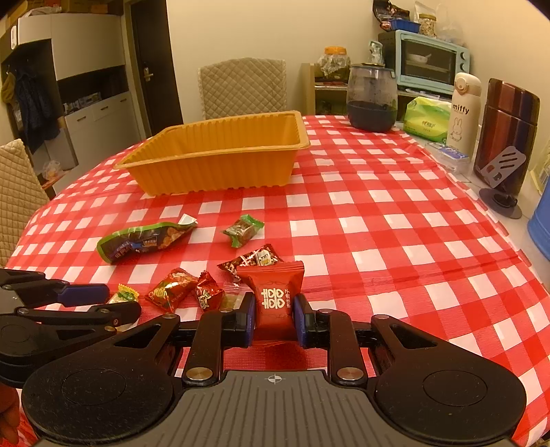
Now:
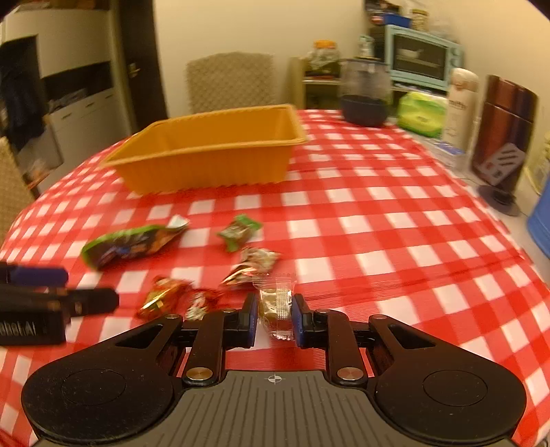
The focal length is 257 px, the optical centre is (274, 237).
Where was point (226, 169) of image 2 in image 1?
[233, 172]
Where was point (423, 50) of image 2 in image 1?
[431, 55]
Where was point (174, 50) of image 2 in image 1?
[187, 56]
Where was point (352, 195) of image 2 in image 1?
[352, 197]
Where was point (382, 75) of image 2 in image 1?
[388, 81]
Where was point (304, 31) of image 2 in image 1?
[315, 37]
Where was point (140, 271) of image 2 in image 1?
[150, 264]
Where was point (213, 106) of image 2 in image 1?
[226, 111]
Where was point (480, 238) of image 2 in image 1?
[477, 239]
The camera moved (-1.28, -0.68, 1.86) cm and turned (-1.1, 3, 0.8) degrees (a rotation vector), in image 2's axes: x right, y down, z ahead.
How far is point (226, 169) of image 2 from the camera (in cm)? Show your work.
Same point in image 1: (233, 172)
Lens distortion: small
With the camera's turn undone = (233, 172) rotated by (1.1, -3, -0.8) degrees = (218, 167)
Shift in x = 218 - 226 = -8 px, too small to triangulate
Depth ≈ 30.8 cm
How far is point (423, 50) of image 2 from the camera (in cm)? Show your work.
Same point in image 1: (431, 55)
Lens distortion: too large to triangulate
Depth ≈ 88.2 cm
